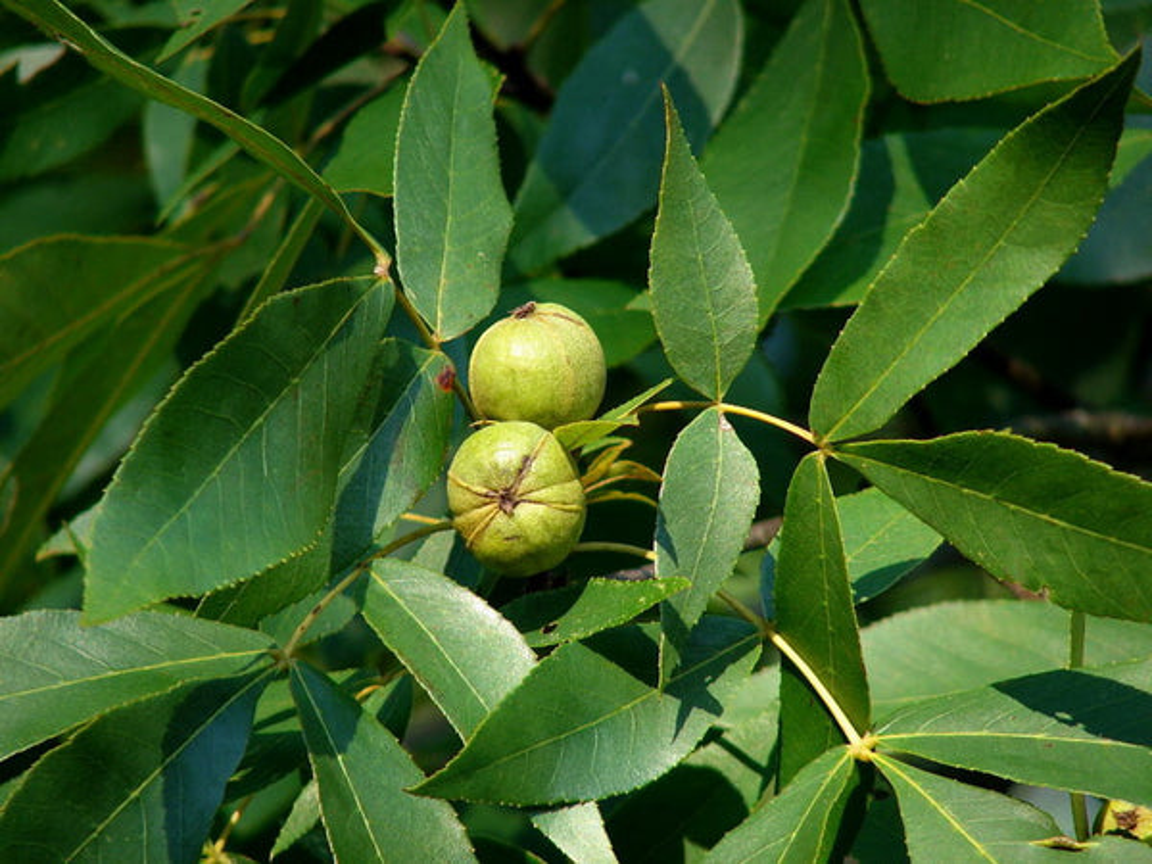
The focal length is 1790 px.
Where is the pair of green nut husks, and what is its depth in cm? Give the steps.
Position in the image: (521, 444)
Opposite edges: (505, 575), (548, 304)
Span in pixels = √((548 − 505)² + (575 − 304)²) = 274 px
True span ≈ 5.9 cm
Distance = focal length × true span / span in pixels = 1790 × 5.9 / 274 = 38.5 cm
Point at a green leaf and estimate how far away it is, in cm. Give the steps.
Position in the image: (976, 256)
Opposite edges: (818, 432), (1137, 60)
Span in pixels = √((1137 − 818)² + (432 − 60)²) = 490 px
True span ≈ 10.1 cm
Distance = focal length × true span / span in pixels = 1790 × 10.1 / 490 = 36.9 cm
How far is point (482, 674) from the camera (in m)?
0.369
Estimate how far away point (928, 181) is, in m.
0.516
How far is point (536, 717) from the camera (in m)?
0.356
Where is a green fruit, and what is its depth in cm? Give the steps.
Position in the image: (515, 498)
Opposite edges: (492, 425), (540, 571)
Span in pixels = √((540 − 492)² + (571 − 425)²) = 154 px
True span ≈ 3.3 cm
Distance = focal length × true span / span in pixels = 1790 × 3.3 / 154 = 38.4 cm
